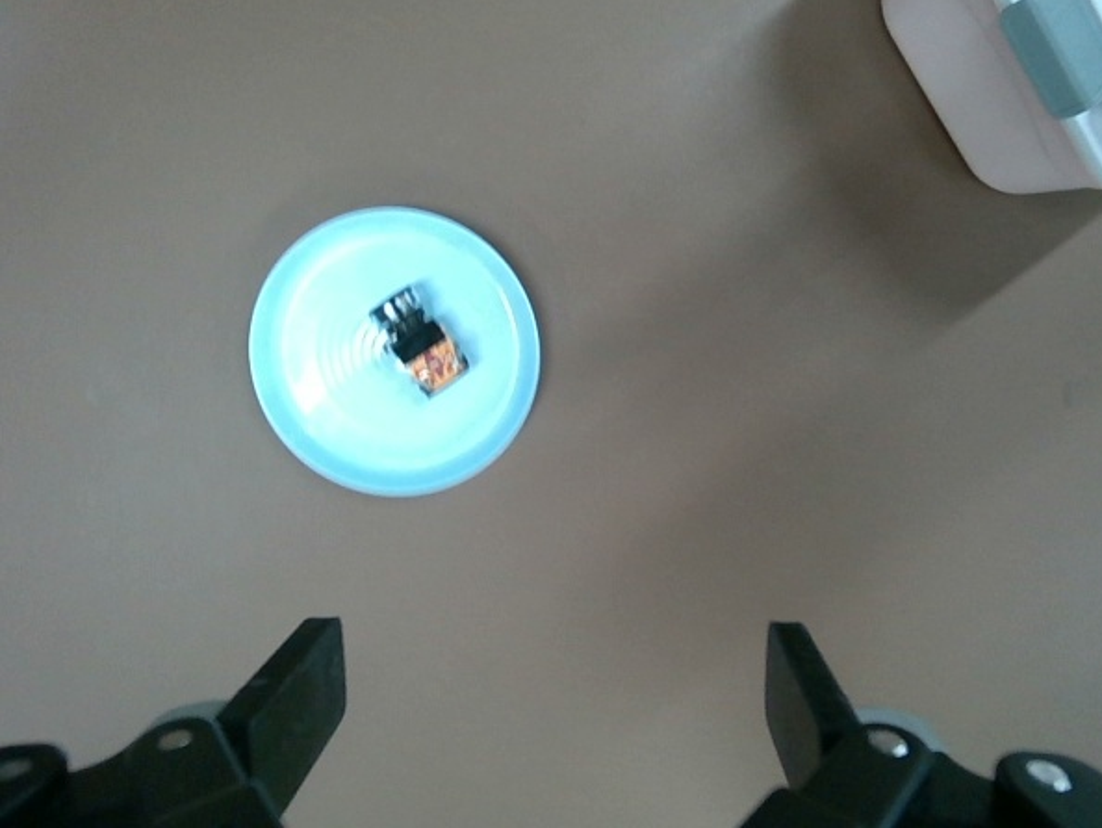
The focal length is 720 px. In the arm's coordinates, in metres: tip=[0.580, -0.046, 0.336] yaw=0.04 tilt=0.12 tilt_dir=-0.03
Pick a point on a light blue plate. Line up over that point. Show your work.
Light blue plate: at (340, 401)
Where the gripper would land: (529, 434)
Gap right in the picture ≈ -0.125 m
Gap up in the picture ≈ 0.028 m
Picture right, in the arm's axes = (cos(yaw), sin(yaw)) = (cos(0.04), sin(0.04)) = (0.999, 0.040)
Picture up, in the arm's axes = (-sin(yaw), cos(yaw)) = (-0.040, 0.999)
Move = gap right * picture right + gap up * picture up = -0.125 * (0.999, 0.040) + 0.028 * (-0.040, 0.999) = (-0.126, 0.023) m
Target = tip + move = (0.580, -0.046) + (-0.126, 0.023) = (0.454, -0.023) m
Distance to move = sqrt((-0.126)^2 + 0.023^2) = 0.128 m
Lined up to begin with (within 0.02 m)? 0.128 >= 0.02, so no
